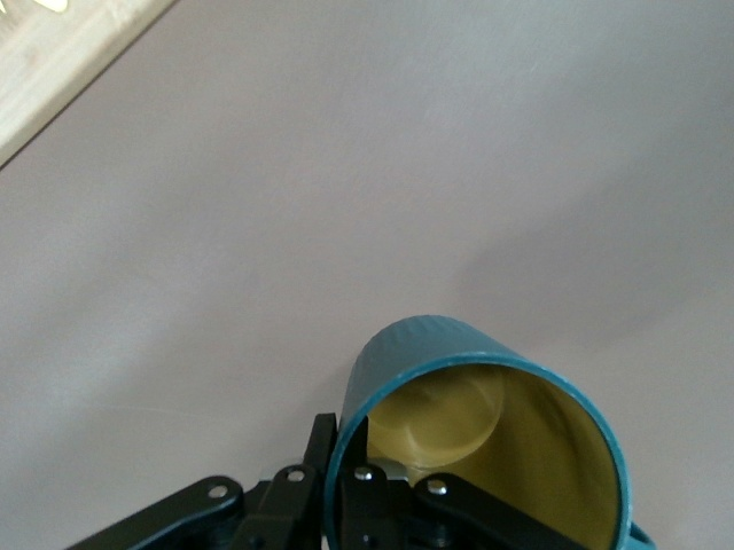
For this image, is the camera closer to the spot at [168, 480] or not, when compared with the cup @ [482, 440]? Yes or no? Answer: no
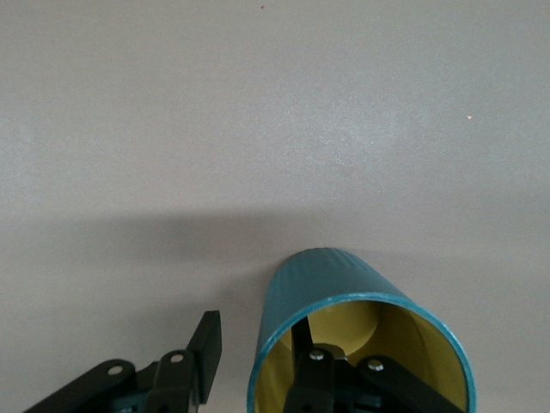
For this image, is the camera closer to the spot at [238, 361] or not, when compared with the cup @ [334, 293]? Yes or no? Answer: no
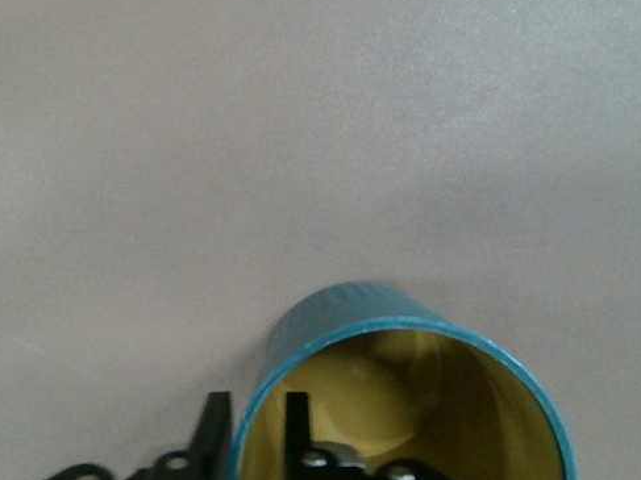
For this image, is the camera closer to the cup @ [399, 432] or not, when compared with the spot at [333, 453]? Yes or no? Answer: no
